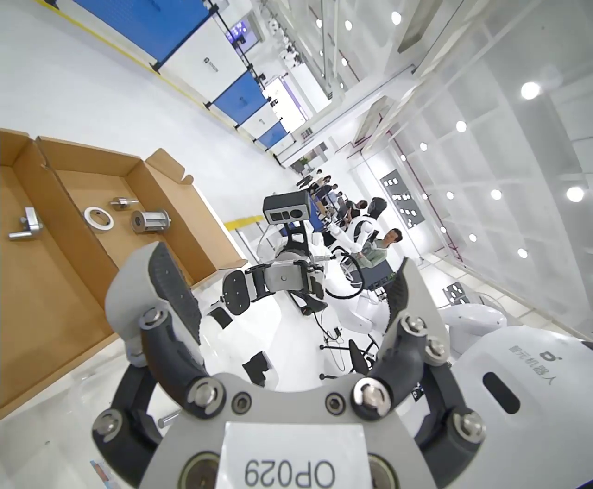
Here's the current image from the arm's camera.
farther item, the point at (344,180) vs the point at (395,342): the point at (344,180)
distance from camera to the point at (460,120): 12 feet
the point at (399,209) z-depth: 21 feet
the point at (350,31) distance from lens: 15 feet
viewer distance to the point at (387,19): 12 feet
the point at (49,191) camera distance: 1 foot
